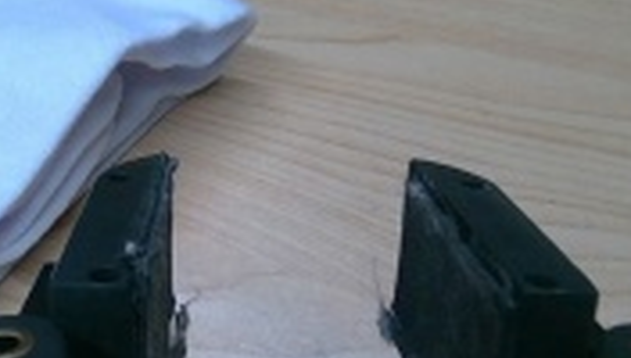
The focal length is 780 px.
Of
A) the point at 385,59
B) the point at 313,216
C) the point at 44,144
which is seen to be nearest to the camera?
the point at 44,144

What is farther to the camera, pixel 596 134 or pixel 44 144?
pixel 596 134

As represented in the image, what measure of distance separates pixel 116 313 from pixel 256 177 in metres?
0.151

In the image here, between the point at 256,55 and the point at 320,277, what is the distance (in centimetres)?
8.9

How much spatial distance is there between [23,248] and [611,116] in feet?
0.529

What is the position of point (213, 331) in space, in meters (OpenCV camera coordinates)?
(-0.025, 0.036, 0.184)

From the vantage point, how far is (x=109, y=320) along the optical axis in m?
0.066

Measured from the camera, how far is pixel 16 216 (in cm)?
18.2

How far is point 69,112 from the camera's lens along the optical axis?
0.184m

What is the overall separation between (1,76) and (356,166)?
0.097 metres

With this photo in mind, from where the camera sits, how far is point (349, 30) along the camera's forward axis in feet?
0.844

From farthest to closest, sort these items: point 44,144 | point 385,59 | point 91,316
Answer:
point 385,59, point 44,144, point 91,316

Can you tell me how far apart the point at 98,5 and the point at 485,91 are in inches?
4.48

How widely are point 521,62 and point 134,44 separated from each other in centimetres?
11.7

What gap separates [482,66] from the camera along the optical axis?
0.792ft

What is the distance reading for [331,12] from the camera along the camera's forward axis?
0.264 meters

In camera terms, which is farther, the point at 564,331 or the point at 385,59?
the point at 385,59

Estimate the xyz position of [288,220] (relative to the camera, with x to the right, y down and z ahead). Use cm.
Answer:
(-0.8, 1.1, 20.6)

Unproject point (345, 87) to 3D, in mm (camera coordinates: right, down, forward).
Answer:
(8, -28, 239)

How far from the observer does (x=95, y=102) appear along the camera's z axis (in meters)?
0.197

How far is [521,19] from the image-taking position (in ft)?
0.836

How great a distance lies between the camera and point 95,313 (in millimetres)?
66

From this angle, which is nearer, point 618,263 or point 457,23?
point 618,263
